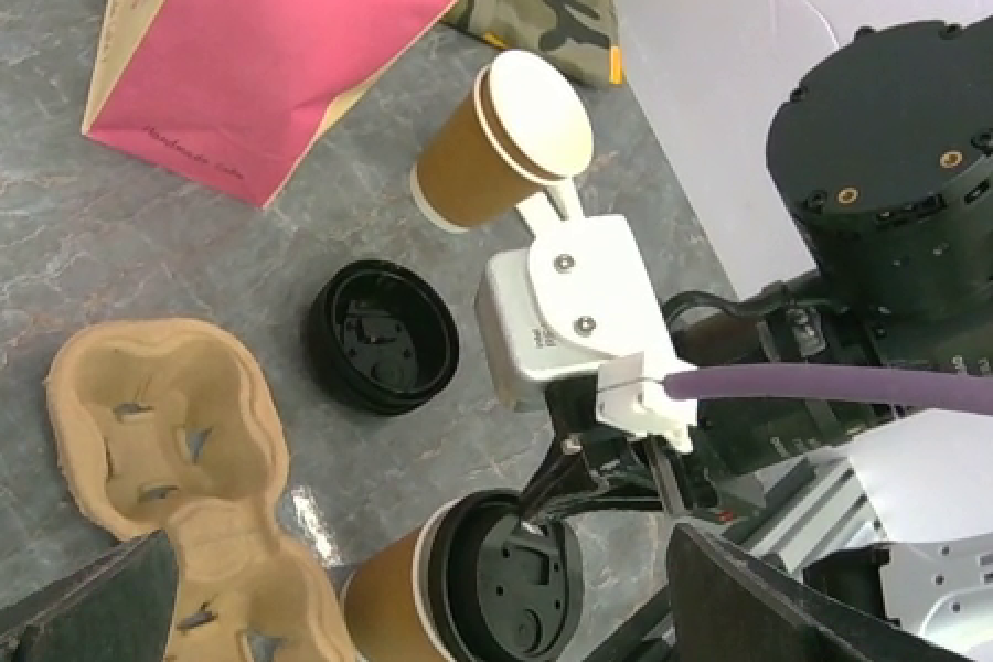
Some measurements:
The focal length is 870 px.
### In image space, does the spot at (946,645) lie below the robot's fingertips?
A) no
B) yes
B)

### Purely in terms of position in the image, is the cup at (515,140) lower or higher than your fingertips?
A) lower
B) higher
B)

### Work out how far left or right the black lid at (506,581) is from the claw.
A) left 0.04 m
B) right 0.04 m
B)

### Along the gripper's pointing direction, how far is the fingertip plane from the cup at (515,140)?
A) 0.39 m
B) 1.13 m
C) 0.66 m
A)

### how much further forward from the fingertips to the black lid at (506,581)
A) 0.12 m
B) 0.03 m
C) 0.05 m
A)

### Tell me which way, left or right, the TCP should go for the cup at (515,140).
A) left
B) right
B)

